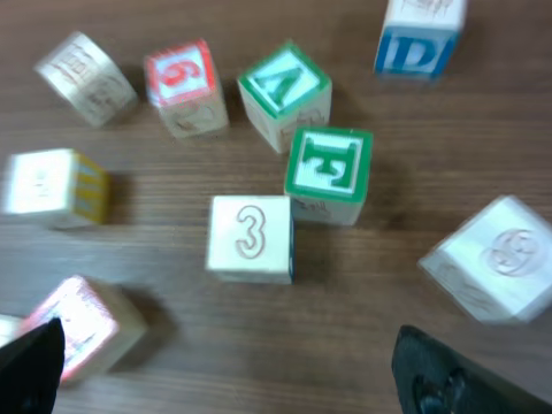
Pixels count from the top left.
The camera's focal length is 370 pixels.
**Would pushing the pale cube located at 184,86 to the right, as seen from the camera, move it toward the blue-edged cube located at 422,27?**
Yes

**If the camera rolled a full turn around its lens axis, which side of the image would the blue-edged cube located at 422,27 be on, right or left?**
Right

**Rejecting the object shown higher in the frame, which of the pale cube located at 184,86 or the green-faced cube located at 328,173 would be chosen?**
The green-faced cube

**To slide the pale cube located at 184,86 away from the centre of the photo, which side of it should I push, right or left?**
Right

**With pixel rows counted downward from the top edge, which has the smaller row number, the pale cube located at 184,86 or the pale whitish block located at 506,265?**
The pale cube

